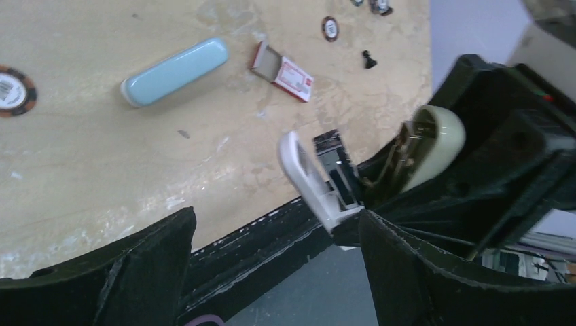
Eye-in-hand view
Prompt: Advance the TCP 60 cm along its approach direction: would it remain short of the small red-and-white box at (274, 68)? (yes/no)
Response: no

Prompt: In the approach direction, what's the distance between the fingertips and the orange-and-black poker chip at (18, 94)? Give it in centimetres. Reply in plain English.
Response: That'd be 11.9 cm.

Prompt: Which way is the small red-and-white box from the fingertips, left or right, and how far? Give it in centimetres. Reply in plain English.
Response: 1.6 cm left, roughly.

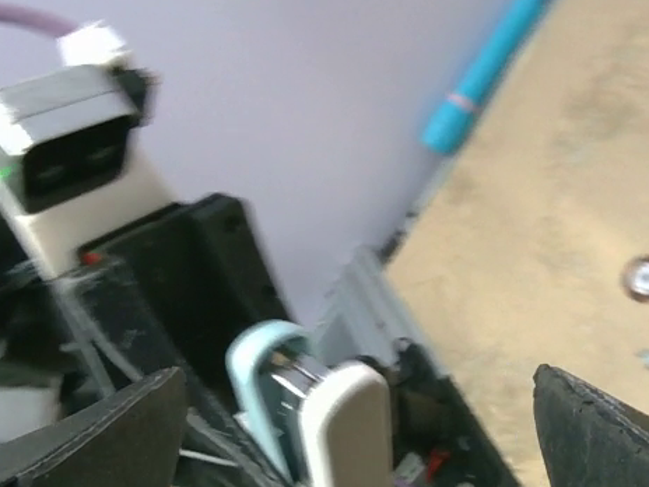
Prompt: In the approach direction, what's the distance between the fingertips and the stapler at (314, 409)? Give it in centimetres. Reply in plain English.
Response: That'd be 1.8 cm.

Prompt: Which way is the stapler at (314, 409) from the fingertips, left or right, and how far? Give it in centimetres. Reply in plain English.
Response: 1.2 cm left, roughly.

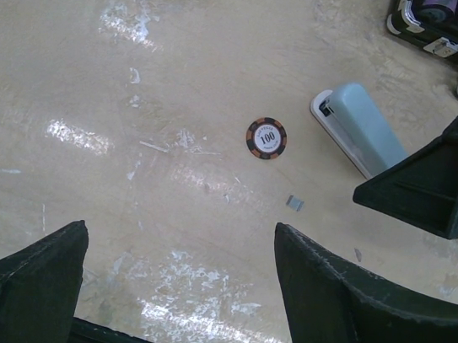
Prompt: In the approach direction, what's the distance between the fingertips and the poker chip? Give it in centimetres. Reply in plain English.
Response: That'd be 17.0 cm.

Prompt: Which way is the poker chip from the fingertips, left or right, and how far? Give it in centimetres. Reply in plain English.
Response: 6.9 cm right, roughly.

